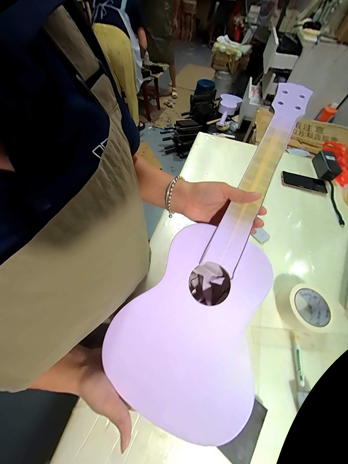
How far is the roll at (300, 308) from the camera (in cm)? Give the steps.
Endpoints: (277, 308), (330, 309)
Real span ≈ 12.3 cm
Span in pixels = √((330 − 277)² + (309 − 308)²) = 53 px
Focal length ≈ 160 px
Depth = focal length × real span ÷ span in pixels = 160 × 12.3 ÷ 53 = 37.1 cm
